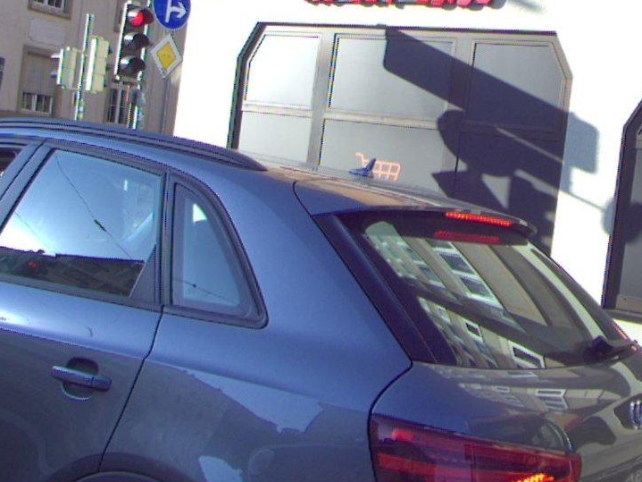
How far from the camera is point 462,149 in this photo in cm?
1031

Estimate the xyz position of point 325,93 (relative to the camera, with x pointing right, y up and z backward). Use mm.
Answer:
(88, 1857, -11506)

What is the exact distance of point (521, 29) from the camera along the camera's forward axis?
9.84 metres

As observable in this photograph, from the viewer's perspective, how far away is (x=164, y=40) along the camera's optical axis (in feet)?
35.1

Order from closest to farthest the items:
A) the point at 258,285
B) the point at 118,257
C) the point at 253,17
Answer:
the point at 118,257
the point at 258,285
the point at 253,17

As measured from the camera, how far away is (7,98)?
29.2 meters

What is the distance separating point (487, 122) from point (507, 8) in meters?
1.28

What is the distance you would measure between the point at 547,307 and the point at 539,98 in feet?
24.9

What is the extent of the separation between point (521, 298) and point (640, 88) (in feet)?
23.6

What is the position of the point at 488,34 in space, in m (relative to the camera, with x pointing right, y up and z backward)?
(1.99, 2.35, -10.18)

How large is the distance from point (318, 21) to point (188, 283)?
806 centimetres

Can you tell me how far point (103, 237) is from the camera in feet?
9.88

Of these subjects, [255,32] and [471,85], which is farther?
[255,32]

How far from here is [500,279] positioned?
2584 millimetres

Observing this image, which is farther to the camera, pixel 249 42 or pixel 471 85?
pixel 249 42

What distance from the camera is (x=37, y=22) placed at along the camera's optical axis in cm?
2965

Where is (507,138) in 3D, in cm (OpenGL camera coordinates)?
(218, 115, -999)

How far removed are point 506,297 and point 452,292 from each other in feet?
0.77

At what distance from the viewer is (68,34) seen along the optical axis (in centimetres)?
3061

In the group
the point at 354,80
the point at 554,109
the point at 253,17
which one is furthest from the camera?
the point at 253,17

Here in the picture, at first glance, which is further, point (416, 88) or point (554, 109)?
point (416, 88)

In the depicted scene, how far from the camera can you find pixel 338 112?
11.4 m

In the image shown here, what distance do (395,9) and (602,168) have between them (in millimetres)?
3356
